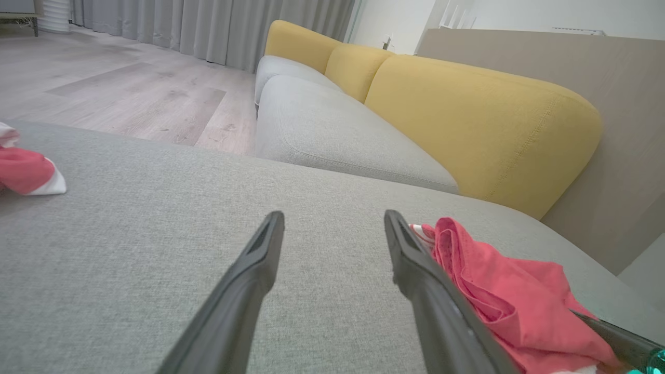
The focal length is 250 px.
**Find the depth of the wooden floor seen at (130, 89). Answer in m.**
1.46 m.

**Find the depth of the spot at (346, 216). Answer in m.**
0.29 m.

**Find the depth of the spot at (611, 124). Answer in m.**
0.69 m.

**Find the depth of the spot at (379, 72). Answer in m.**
1.48 m.

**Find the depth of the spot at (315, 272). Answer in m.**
0.20 m.

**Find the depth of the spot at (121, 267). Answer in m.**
0.16 m.

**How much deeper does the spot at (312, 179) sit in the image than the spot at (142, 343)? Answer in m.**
0.23 m.

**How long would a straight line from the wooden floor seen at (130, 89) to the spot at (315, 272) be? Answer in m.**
1.87 m.

